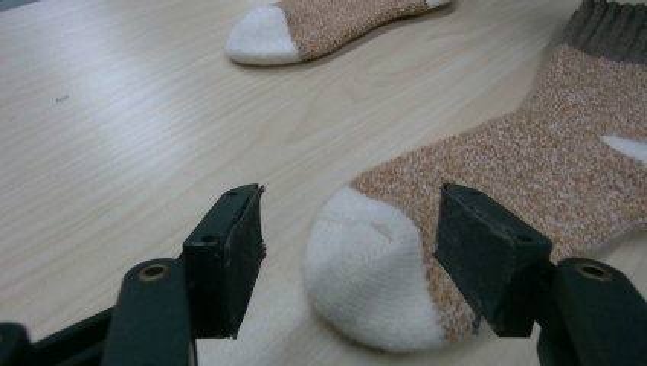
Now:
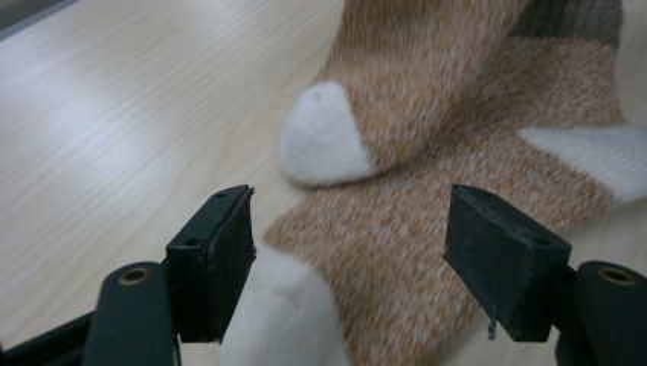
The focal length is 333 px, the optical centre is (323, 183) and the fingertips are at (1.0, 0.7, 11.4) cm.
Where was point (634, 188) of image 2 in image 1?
out of view
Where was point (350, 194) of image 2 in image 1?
[435, 162]
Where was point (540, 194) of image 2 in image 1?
[620, 193]
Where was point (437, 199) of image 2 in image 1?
[518, 180]
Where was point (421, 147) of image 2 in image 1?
[505, 135]
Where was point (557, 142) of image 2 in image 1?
[640, 151]
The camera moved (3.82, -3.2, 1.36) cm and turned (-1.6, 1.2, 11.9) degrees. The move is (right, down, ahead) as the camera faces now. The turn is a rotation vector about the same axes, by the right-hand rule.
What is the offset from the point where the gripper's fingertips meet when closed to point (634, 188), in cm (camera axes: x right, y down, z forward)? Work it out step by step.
In image 1: out of view, so can't triangulate
Estimated depth ≈ 14.4 cm
Right of the camera ≈ 13.6 cm
Down from the camera ≈ 0.2 cm
From the fingertips = (right, down, depth) - fingertips = (13.6, 0.2, 14.4) - (1.0, 0.7, 11.4) = (12.6, -0.5, 3.0) cm
Between the fingers? no
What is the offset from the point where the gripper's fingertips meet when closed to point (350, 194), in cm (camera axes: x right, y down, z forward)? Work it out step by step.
In image 1: (435, 162)
Lens distortion: small
Corrected for the turn = (435, 162) rotated by (1.6, -1.2, -11.9) degrees = (420, 131)
Disparity in x = 420 - 350 = 70 px
Pixels from centre = 420 - 323 = 97 px
Depth = (focal length * move right - pixels from centre * move ahead) / disparity = (333 * 3.82 - 97 * 1.36) / 70 = (1272.06 - 131.92) / 70 = 1140.14 / 70 = 16.3 cm
Right of the camera = (x - centre x) * depth / focal length = (350 - 323) * 16.3 / 333 = 1.3 cm
Down from the camera = (y - centre y) * depth / focal length = (194 - 183) * 16.3 / 333 = 0.5 cm
From the fingertips = (right, down, depth) - fingertips = (1.3, 0.5, 16.3) - (1.0, 0.7, 11.4) = (0.3, -0.2, 4.9) cm
Between the fingers? no
